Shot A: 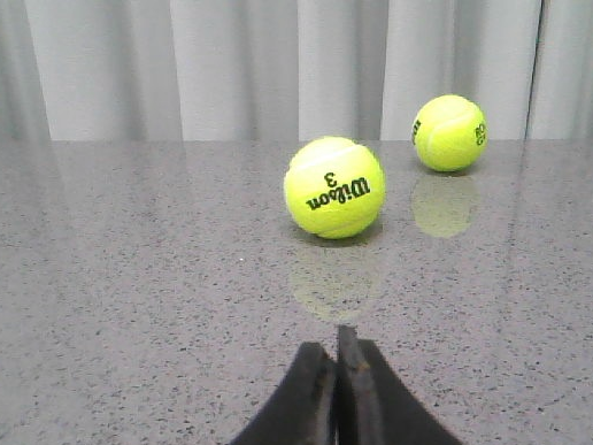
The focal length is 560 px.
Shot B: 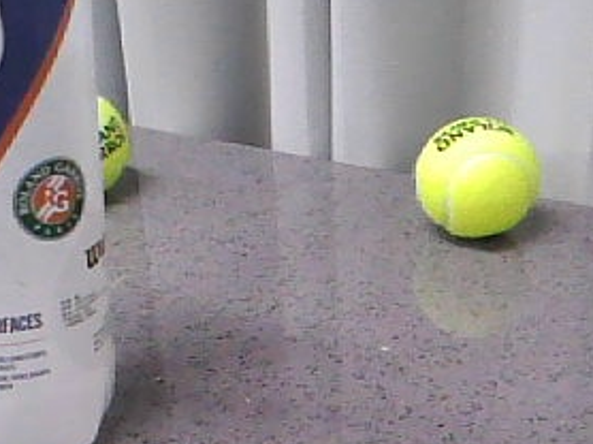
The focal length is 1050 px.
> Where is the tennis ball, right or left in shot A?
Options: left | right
right
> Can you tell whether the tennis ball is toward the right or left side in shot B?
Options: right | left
right
